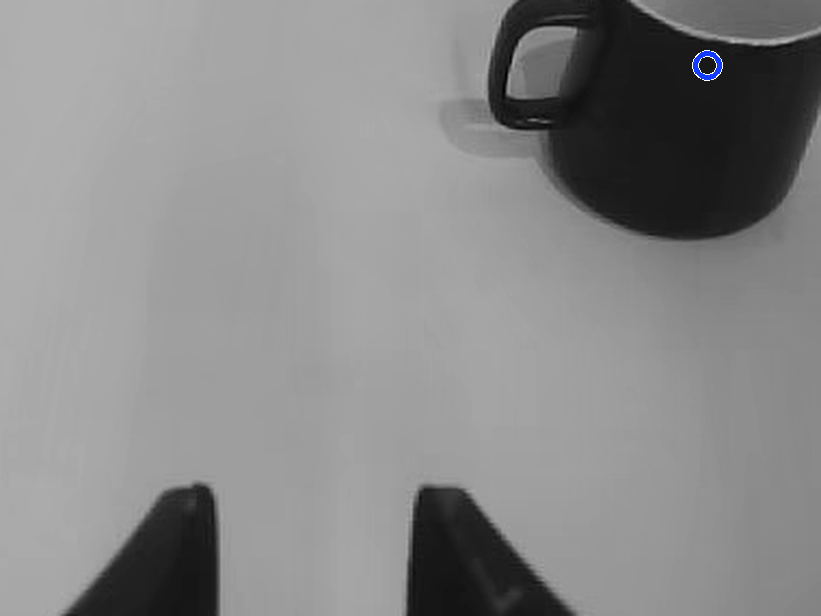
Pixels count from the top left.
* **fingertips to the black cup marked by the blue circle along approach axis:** 24.0 cm.
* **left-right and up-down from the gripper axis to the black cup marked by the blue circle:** Right by 13.0 cm, up by 1.4 cm.
